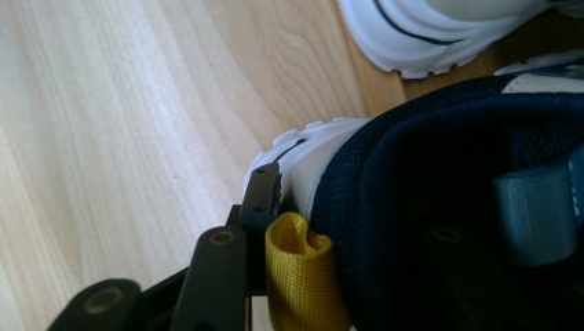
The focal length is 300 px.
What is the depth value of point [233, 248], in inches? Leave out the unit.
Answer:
2.6
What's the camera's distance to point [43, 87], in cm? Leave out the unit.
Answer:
16.5
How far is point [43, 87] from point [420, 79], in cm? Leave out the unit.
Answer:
20.8
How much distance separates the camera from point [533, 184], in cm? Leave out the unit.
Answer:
6.6
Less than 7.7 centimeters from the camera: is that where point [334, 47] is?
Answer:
No.
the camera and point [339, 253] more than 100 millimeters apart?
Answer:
No.
